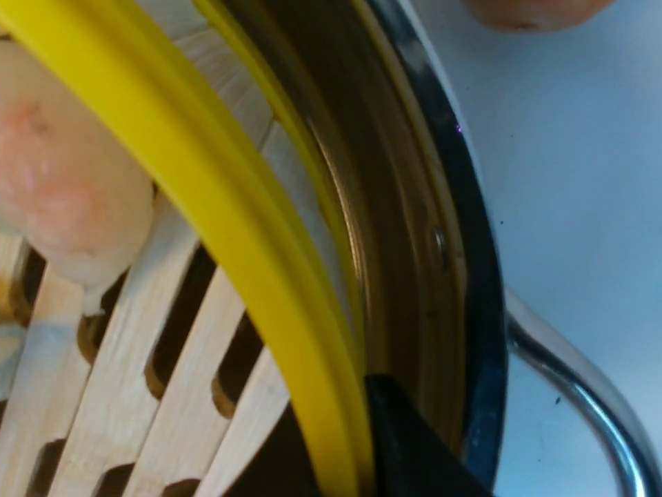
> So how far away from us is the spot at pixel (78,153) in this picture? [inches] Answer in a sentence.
The picture puts the spot at pixel (78,153) at a depth of 3.5 inches.
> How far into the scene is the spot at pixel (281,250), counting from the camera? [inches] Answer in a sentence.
The spot at pixel (281,250) appears at a camera distance of 2.5 inches.
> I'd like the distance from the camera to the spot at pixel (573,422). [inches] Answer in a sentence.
As far as I can tell, the spot at pixel (573,422) is 7.7 inches from the camera.
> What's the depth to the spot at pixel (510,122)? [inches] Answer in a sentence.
The distance between the lens and the spot at pixel (510,122) is 6.9 inches.
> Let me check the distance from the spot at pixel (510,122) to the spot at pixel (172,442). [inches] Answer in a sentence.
The real-world distance between the spot at pixel (510,122) and the spot at pixel (172,442) is approximately 4.8 inches.
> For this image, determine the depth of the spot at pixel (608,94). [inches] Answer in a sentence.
The depth at the spot at pixel (608,94) is 6.8 inches.
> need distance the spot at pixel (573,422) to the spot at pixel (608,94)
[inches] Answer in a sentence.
The segment joining the spot at pixel (573,422) and the spot at pixel (608,94) has a length of 3.9 inches.
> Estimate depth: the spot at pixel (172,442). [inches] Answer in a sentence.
Looking through the camera, the spot at pixel (172,442) is about 4.7 inches away.
